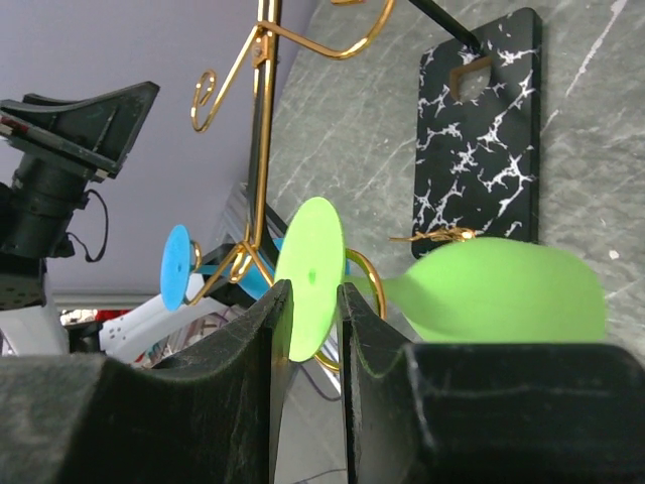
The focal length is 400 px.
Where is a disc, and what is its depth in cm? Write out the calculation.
Position in the image: (177, 251)
Edge pixels: (171, 310), (181, 225)
Size in the image = sqrt((181 - 171)**2 + (310 - 225)**2) = 86 px
True size ~ 7.2 cm
Distance from the camera = focal length * true size / size in the image = 400 * 7.2 / 86 = 33.5 cm
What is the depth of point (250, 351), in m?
0.083
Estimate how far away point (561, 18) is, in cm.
39.2
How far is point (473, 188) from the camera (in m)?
0.423
